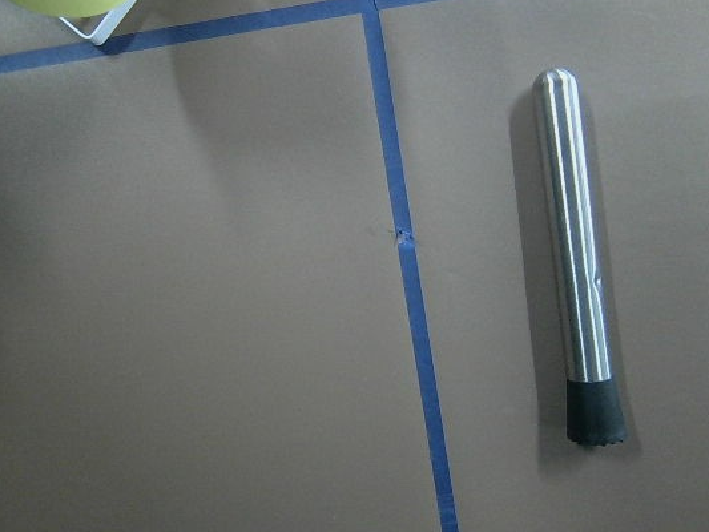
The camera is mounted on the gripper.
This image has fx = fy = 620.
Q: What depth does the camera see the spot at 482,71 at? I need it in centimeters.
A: 35.4 centimeters from the camera.
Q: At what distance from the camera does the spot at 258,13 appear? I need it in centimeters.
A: Looks like 34.7 centimeters.
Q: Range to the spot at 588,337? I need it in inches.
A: I'd say 13.6 inches.
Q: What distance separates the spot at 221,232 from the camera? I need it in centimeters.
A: The depth is 35.5 centimeters.
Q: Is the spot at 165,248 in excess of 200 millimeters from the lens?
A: Yes
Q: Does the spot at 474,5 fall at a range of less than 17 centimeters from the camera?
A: No
